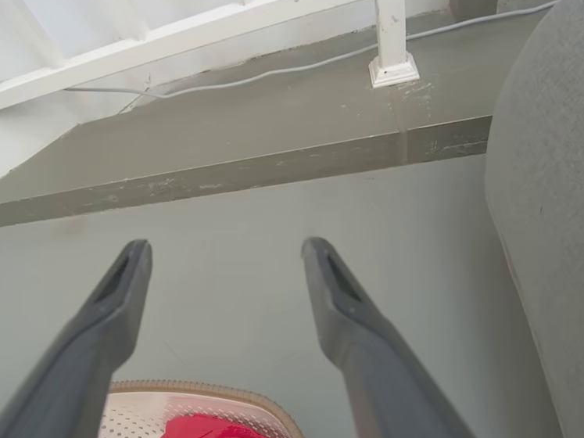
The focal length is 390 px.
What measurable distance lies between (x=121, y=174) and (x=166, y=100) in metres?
0.237

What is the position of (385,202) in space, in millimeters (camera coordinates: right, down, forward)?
(138, -25, 627)

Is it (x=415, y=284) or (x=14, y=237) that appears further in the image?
(x=14, y=237)

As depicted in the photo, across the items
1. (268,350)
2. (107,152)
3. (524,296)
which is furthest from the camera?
(107,152)

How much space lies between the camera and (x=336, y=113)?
67.4 cm

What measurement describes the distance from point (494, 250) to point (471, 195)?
95mm

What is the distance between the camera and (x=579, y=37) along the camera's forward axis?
0.975 feet

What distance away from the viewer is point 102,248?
70.2 cm

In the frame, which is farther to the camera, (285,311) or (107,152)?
(107,152)

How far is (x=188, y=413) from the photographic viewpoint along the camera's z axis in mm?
401

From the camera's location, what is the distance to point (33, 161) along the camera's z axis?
2.758 feet

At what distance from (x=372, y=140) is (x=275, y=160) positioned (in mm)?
154

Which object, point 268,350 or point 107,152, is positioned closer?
point 268,350

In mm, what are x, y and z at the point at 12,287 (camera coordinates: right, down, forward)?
(-572, 143, 690)

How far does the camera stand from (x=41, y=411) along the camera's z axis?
55 millimetres

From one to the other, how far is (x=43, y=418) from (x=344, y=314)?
0.200 ft

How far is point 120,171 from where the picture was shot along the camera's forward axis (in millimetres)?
721

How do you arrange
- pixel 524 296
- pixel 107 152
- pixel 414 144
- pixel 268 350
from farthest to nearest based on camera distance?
1. pixel 107 152
2. pixel 414 144
3. pixel 268 350
4. pixel 524 296

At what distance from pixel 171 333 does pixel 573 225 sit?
484 millimetres

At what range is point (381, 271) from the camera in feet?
1.822

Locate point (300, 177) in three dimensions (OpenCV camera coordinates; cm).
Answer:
(1.3, -7.1, 68.4)

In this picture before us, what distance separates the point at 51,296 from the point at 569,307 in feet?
2.413

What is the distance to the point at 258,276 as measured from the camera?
590 millimetres
